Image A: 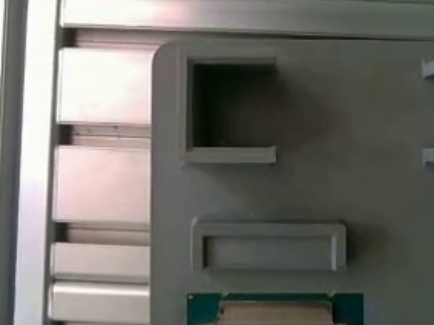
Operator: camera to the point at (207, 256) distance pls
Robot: approx. 235 millimetres
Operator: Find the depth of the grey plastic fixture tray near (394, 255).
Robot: approx. 240 millimetres
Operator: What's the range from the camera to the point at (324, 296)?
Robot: approx. 174 millimetres
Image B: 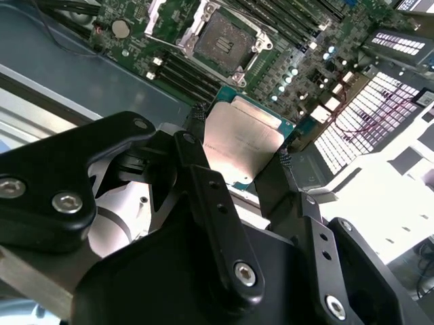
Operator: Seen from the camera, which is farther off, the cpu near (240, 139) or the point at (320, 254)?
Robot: the cpu near (240, 139)
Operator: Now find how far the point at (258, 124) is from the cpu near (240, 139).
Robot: approx. 12 millimetres
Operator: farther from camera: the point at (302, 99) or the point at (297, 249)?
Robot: the point at (302, 99)
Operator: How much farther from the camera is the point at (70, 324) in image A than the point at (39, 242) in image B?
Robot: 198 millimetres
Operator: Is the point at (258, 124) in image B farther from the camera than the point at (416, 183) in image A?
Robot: no
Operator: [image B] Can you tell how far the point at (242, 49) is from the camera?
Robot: approx. 328 millimetres
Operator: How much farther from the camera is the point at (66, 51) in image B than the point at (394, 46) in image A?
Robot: 53 millimetres
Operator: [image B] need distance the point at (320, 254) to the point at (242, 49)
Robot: approx. 296 millimetres
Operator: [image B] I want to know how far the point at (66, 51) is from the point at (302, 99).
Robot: approx. 290 millimetres
